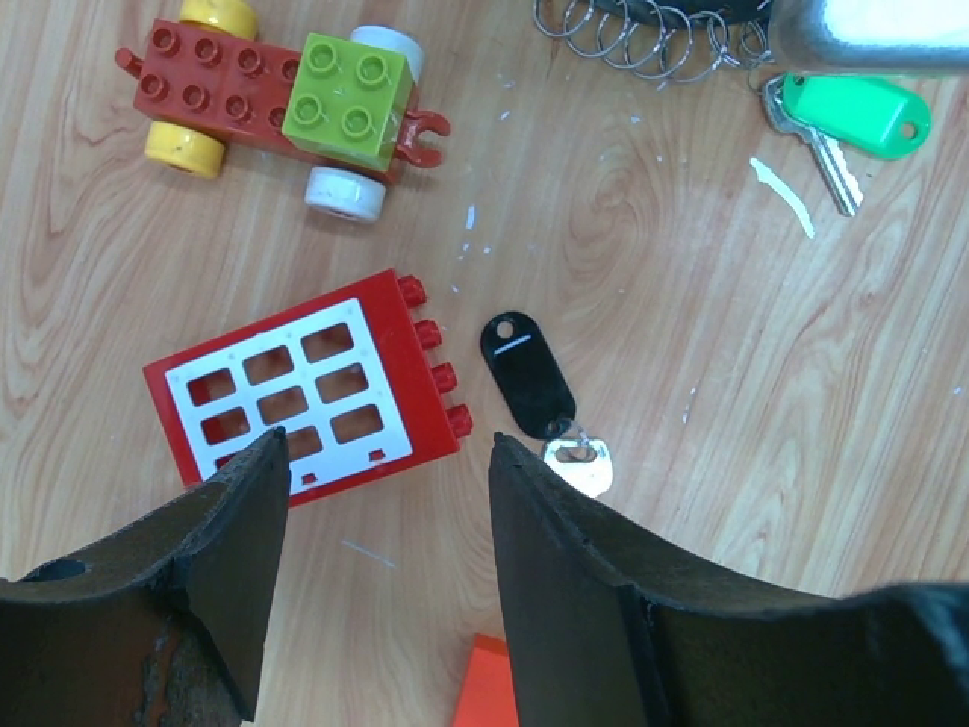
Q: Find the left/right offset of the green-tagged key relative to the tips of the gripper.
A: right by 0.154 m
Q: How far forward until the jaws are level with the green-tagged key?
A: 0.122 m
